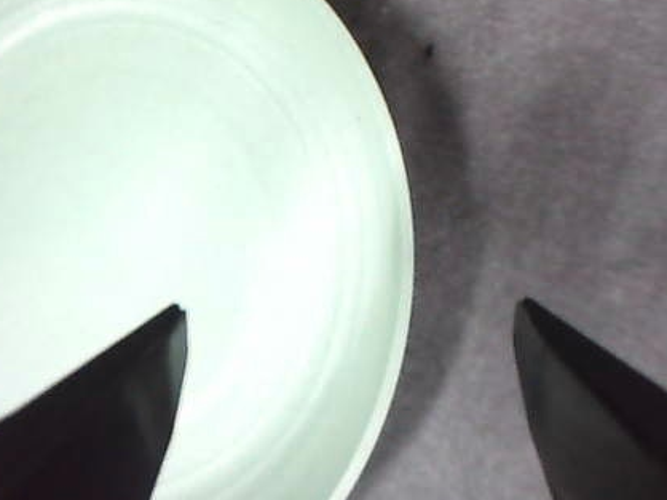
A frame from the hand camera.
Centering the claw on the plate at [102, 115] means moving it 7.6 centimeters left and 0.2 centimeters up.
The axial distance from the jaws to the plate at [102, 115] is 10.8 centimeters.
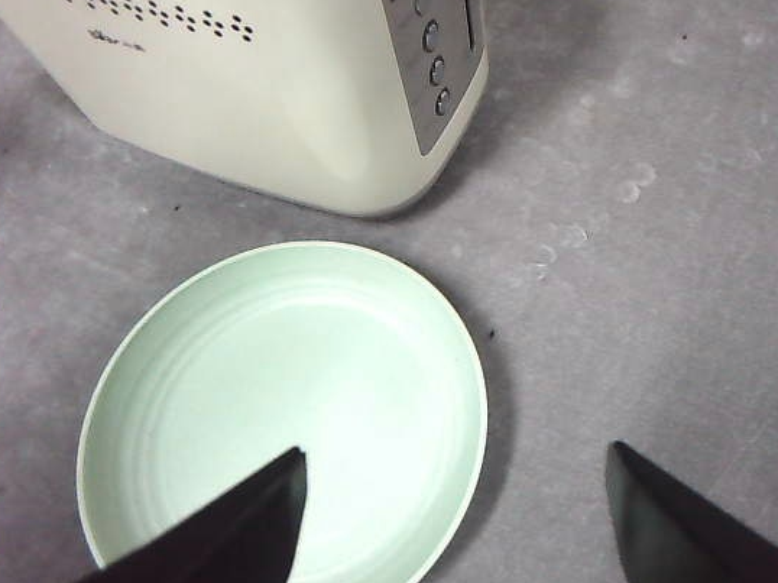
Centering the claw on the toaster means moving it 5.8 centimeters left and 6.0 centimeters up.
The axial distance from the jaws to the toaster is 19.2 centimeters.
